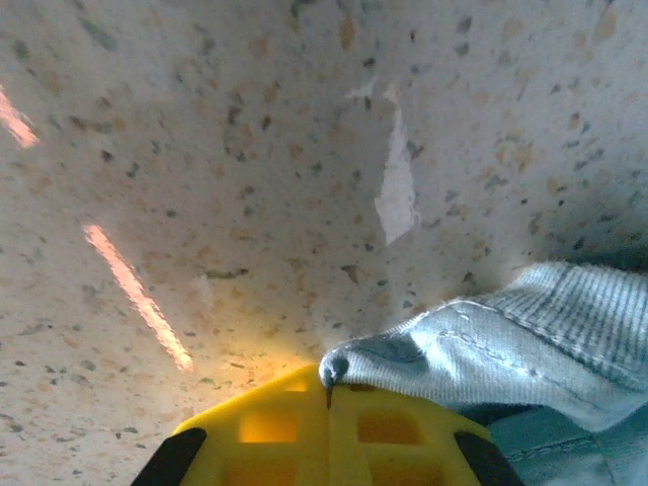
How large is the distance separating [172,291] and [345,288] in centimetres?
3.4

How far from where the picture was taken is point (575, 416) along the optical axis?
0.073m

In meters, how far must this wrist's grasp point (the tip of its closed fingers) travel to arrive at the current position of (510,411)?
0.044

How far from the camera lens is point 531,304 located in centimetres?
7.5

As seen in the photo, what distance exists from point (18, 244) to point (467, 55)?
0.262ft

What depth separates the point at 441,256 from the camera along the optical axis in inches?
3.14

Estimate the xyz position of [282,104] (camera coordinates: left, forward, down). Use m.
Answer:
(0.006, 0.060, -0.021)

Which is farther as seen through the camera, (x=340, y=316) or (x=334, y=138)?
(x=340, y=316)

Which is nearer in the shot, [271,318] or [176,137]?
[176,137]

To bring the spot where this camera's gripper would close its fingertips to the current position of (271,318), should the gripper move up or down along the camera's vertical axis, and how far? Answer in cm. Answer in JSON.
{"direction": "up", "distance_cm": 1.8}

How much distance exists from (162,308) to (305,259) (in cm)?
3.0

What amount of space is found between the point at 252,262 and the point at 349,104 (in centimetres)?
3.4

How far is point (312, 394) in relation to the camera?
0.247 feet

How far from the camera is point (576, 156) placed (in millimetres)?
72

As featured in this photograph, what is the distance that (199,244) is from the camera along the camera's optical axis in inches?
2.80

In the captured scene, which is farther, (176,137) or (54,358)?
(54,358)

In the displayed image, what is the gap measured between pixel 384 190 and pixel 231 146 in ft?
0.089

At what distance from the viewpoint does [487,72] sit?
0.201ft

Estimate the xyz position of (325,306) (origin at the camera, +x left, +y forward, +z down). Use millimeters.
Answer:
(0, 83, 13)

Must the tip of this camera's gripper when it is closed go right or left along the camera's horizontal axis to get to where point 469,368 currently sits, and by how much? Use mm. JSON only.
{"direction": "right", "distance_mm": 26}

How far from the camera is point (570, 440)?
95 millimetres

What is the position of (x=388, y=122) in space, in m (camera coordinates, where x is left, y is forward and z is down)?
(-0.010, 0.064, -0.019)

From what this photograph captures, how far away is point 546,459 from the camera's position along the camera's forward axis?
98 mm

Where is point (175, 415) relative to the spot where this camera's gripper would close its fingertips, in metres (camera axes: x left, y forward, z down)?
(0.037, 0.002, 0.008)
